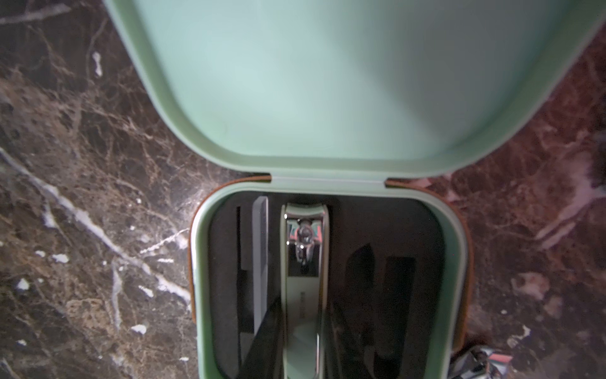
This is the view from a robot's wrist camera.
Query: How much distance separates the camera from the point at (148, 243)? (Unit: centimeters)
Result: About 10.8cm from the camera.
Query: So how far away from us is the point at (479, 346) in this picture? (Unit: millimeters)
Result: Its depth is about 104mm.
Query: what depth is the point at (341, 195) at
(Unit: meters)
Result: 0.093m.
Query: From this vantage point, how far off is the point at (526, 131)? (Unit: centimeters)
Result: Roughly 8.8cm.
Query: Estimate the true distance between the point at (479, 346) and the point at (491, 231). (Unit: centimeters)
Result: About 5.5cm apart.
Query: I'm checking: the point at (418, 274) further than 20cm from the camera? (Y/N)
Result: N.
